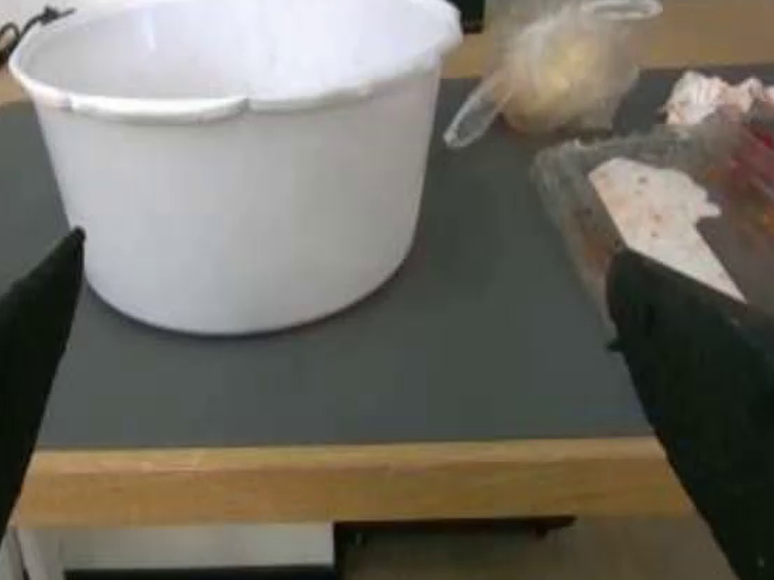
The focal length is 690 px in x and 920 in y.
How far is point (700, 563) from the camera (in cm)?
124.5
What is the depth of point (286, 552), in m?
1.196
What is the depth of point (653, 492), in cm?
26.3
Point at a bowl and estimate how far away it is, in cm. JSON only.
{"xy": [242, 149], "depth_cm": 28.1}
